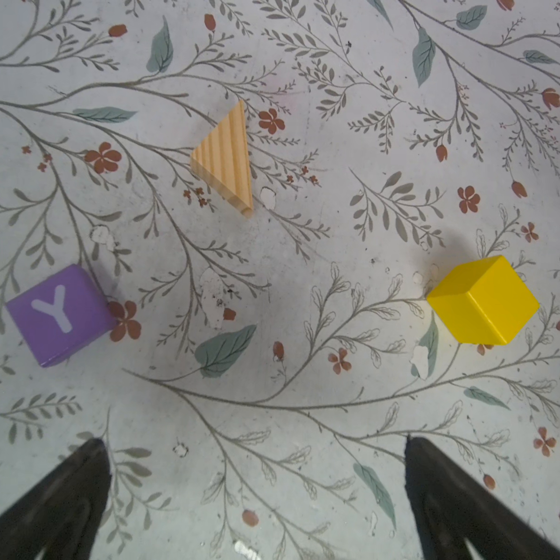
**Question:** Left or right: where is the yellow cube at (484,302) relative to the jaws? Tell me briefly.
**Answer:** Easy: right.

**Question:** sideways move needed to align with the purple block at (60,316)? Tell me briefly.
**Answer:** 3.2 inches left, roughly.

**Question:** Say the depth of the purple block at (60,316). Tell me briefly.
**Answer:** It's roughly 5.1 inches from the lens.

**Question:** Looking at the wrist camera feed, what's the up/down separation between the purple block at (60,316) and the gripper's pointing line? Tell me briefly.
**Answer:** Just 0.6 inches up.

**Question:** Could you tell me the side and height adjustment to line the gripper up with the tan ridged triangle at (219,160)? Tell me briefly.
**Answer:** Move 0.7 inches left and 2.6 inches up.

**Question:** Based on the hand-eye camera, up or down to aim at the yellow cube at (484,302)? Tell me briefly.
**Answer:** That's a move up.

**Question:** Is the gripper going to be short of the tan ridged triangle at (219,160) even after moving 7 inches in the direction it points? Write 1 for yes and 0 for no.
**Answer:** 0

